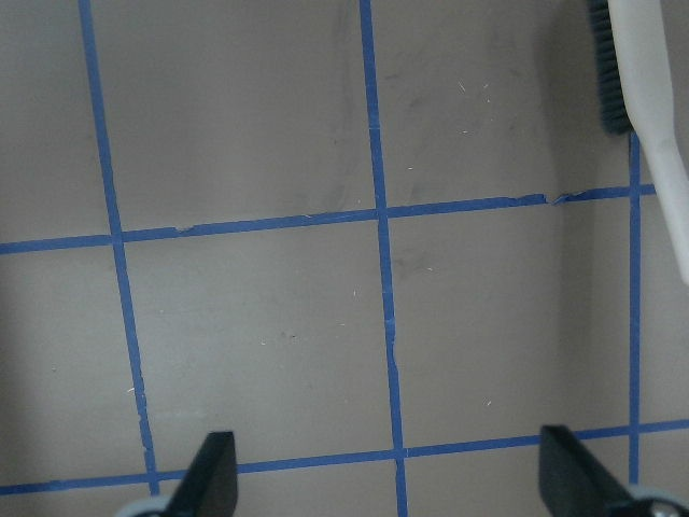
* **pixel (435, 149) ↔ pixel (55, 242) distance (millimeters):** 357
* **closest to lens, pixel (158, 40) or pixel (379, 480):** pixel (158, 40)
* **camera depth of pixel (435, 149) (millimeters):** 453
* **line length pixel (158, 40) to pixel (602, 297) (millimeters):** 468
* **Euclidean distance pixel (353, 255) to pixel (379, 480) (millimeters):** 230
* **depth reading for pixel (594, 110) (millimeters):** 451
